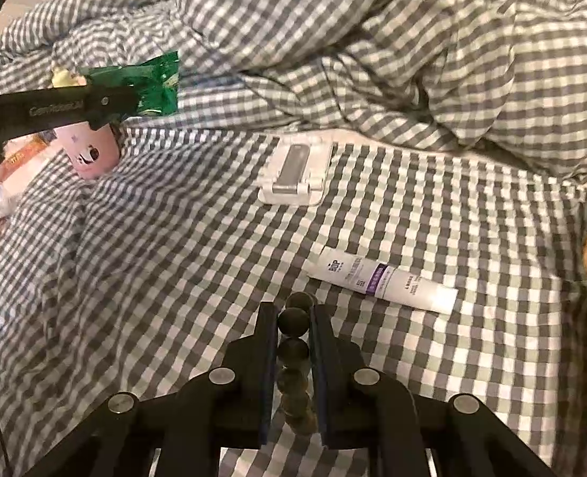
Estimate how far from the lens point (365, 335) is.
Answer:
About 0.216 meters.
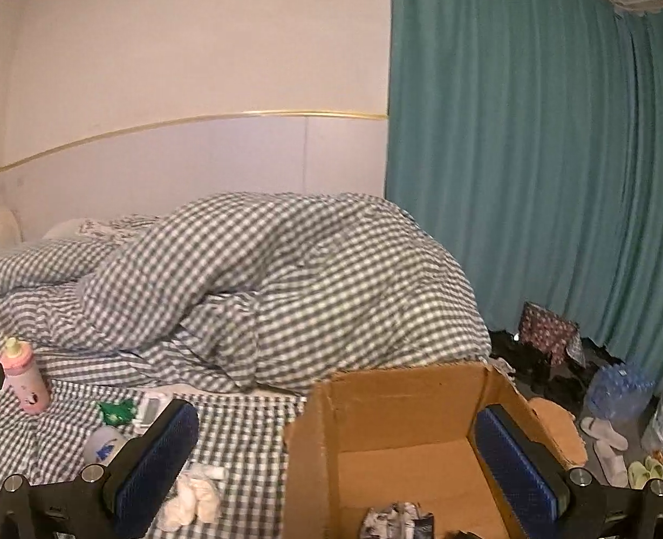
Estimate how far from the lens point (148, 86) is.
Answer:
About 1.136 meters.
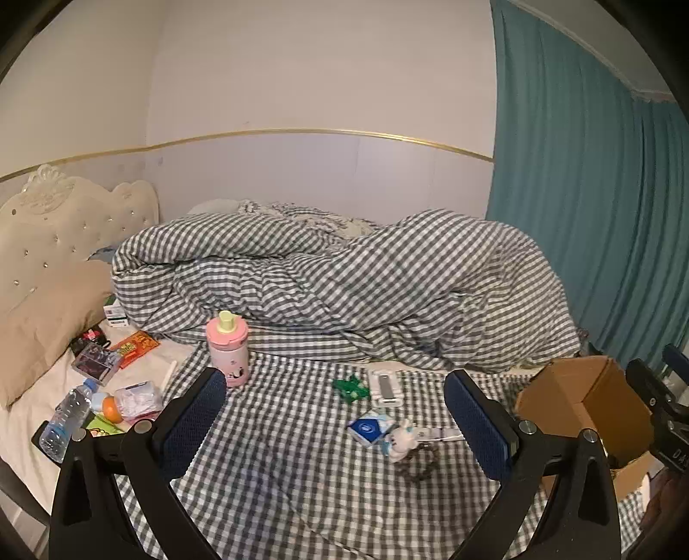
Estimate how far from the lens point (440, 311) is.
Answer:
About 0.528 meters.
